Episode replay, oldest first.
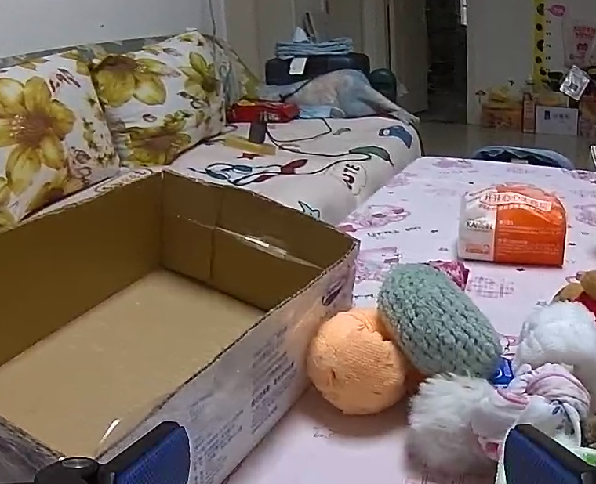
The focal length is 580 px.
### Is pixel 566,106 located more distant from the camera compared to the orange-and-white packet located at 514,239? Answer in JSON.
{"result": true}

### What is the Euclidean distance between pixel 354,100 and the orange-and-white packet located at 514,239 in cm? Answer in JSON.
{"result_cm": 147}

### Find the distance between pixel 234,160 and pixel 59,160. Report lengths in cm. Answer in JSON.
{"result_cm": 40}

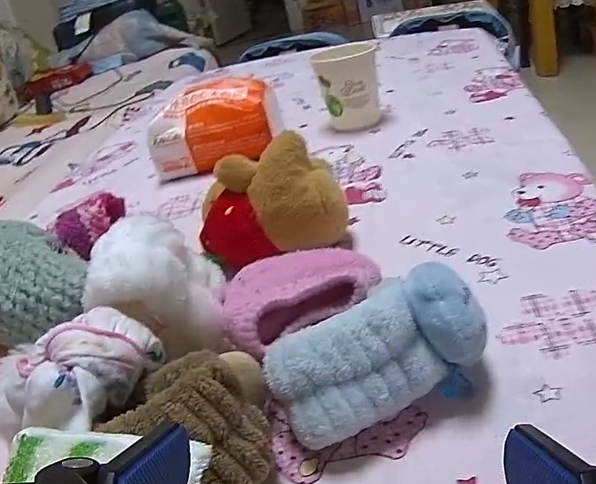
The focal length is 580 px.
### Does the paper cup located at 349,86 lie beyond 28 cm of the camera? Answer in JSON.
{"result": true}

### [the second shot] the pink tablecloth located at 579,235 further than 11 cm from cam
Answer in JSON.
{"result": true}

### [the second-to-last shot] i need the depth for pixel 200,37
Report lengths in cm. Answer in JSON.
{"result_cm": 168}

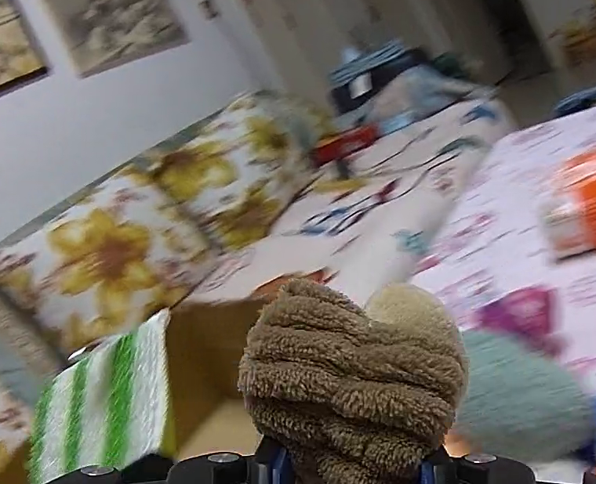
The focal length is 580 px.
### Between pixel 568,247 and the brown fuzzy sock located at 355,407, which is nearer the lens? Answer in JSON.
{"result": "brown fuzzy sock located at 355,407"}

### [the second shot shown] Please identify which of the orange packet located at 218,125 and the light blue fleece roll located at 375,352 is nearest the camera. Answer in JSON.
{"result": "light blue fleece roll"}

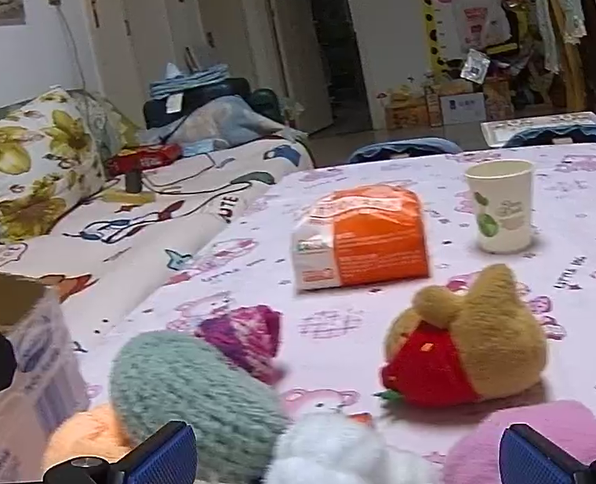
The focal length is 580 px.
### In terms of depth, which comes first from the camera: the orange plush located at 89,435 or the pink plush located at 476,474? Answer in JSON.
{"result": "pink plush"}

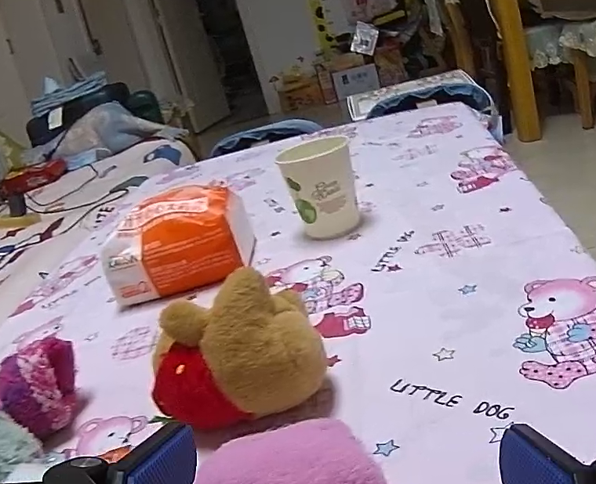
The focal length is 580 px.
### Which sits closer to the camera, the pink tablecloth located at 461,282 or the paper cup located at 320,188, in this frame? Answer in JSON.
{"result": "pink tablecloth"}

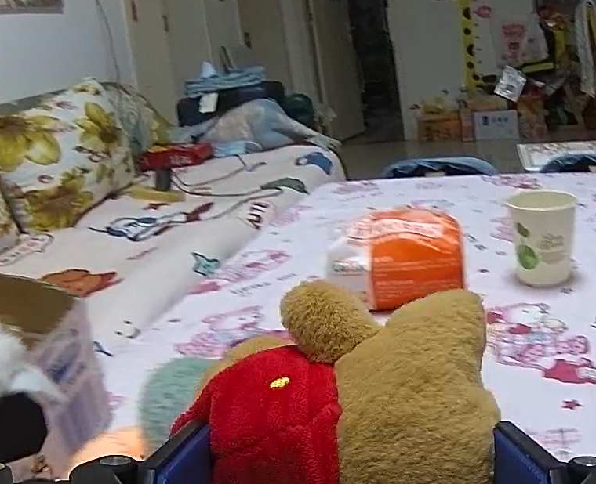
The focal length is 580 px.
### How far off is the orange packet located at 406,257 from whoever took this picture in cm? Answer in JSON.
{"result_cm": 45}

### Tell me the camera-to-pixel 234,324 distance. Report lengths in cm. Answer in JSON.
{"result_cm": 50}

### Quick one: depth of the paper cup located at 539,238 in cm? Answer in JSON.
{"result_cm": 45}

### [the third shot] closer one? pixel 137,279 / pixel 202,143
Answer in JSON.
{"result": "pixel 137,279"}

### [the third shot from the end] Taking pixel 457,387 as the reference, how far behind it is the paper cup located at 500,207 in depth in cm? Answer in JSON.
{"result_cm": 19}

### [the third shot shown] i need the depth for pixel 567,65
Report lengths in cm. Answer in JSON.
{"result_cm": 337}

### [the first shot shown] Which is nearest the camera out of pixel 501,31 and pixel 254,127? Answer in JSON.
{"result": "pixel 254,127"}

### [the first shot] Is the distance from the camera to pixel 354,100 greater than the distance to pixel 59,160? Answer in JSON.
{"result": true}

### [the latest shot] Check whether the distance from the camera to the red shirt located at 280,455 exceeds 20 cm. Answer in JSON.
{"result": false}

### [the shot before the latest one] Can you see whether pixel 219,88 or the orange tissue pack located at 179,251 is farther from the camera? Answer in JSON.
{"result": "pixel 219,88"}

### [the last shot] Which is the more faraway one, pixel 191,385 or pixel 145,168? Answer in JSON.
{"result": "pixel 145,168"}

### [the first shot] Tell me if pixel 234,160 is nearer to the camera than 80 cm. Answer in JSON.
{"result": false}

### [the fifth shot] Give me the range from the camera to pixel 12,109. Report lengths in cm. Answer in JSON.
{"result_cm": 249}

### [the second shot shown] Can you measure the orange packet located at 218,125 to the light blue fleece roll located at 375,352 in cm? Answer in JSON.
{"result_cm": 31}

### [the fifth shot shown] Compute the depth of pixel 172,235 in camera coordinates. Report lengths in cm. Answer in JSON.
{"result_cm": 44}

